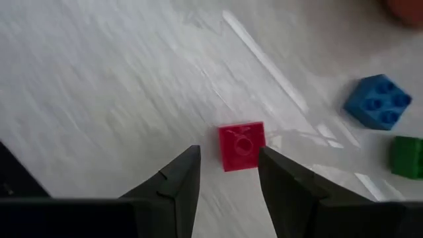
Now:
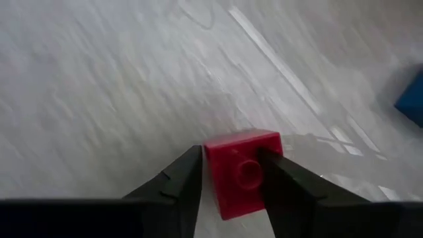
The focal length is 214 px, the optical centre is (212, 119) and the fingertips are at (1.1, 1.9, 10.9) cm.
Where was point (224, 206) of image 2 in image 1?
[225, 163]
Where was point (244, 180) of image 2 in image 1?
[240, 150]
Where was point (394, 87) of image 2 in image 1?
[342, 94]
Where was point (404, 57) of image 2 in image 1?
[350, 72]
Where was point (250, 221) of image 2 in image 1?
[245, 177]
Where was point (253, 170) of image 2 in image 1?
[247, 145]
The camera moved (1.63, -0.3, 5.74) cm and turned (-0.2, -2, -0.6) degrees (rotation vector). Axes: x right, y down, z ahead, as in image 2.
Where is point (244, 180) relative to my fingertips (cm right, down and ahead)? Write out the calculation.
In image 1: (240, 150)
Lens distortion: small
With the camera's turn undone = (240, 150) rotated by (0.2, 2, 0.6) degrees = (247, 150)
Disparity in y = 150 - 180 = -30 px
Pixels from centre = 150 - 119 = 31 px
Depth = (focal length * move down - pixels from centre * move ahead) / disparity = (214 * (-0.3) - 31 * 5.74) / (-30) = (-64.2 - 177.94) / (-30) = -242.14 / (-30) = 8.1 cm
Right of the camera = (x - centre x) * depth / focal length = (244 - 212) * 8.1 / 214 = 1.2 cm
Down from the camera = (y - centre y) * depth / focal length = (180 - 119) * 8.1 / 214 = 2.3 cm
From the fingertips = (right, down, depth) - fingertips = (1.2, 2.3, 8.1) - (1.1, 1.9, 10.9) = (0.1, 0.4, -2.8) cm
Between the fingers? maybe
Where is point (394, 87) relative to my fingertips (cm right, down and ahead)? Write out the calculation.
In image 1: (342, 94)
Lens distortion: small
With the camera's turn undone = (342, 94) rotated by (0.2, 2, 0.6) degrees = (353, 94)
Disparity in x = 353 - 394 = -41 px
Pixels from centre = 353 - 212 = 141 px
Depth = (focal length * move right - pixels from centre * move ahead) / disparity = (214 * 1.63 - 141 * 5.74) / (-41) = (348.82 - 809.34) / (-41) = -460.52 / (-41) = 11.2 cm
Right of the camera: about 9.7 cm
Down from the camera: about -1.7 cm
From the fingertips = (right, down, depth) - fingertips = (9.7, -1.7, 11.2) - (1.1, 1.9, 10.9) = (8.6, -3.6, 0.3) cm
Between the fingers? no
